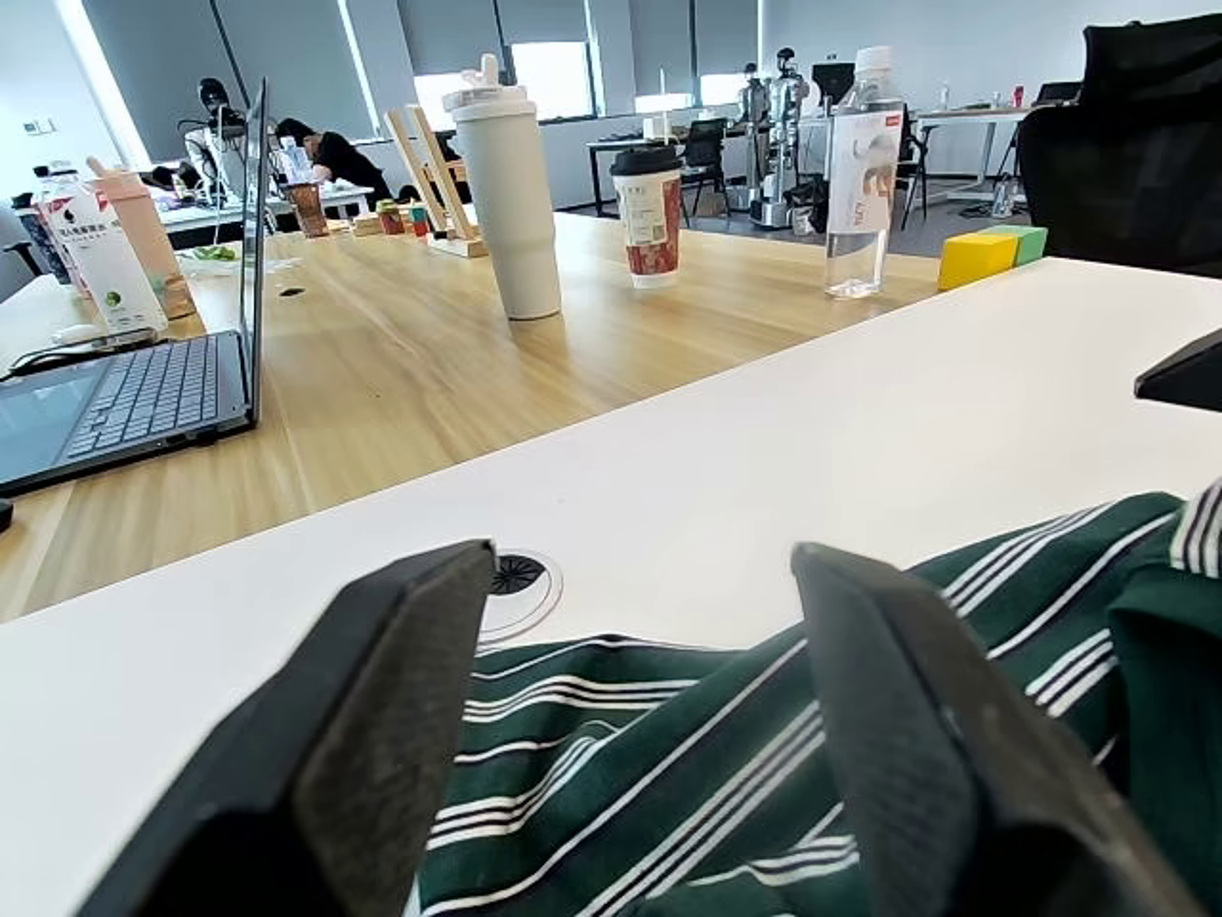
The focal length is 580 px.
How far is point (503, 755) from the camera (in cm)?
17.0
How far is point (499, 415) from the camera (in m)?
0.41
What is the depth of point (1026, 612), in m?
0.16
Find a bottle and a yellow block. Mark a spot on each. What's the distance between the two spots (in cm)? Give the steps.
Bottle: at (867, 125), depth ≈ 50.0 cm
Yellow block: at (974, 256), depth ≈ 52.3 cm
Offset in the image plane ≈ 14.9 cm
Depth offset = 52.3 − 50.0 = 2.3 cm
Distance = √(offset in the image plane² + depth offset²) = √(14.9² + 2.3²) = 15.1 cm
